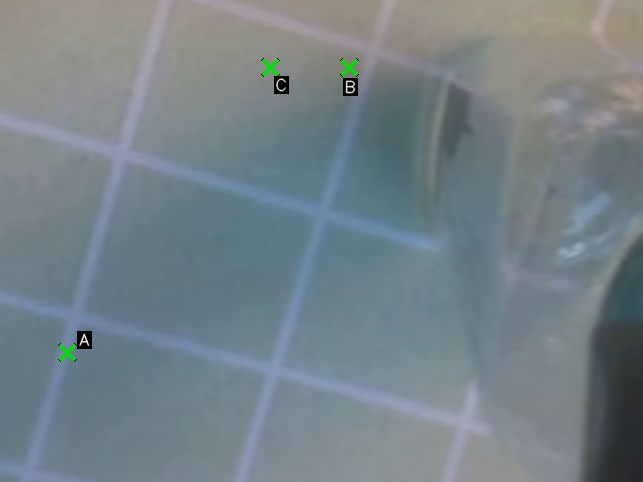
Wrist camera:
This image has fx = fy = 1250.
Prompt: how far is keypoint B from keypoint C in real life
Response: 18 mm

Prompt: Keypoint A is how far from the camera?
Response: 303 mm

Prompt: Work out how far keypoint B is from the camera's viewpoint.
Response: 289 mm

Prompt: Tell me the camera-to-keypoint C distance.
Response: 290 mm

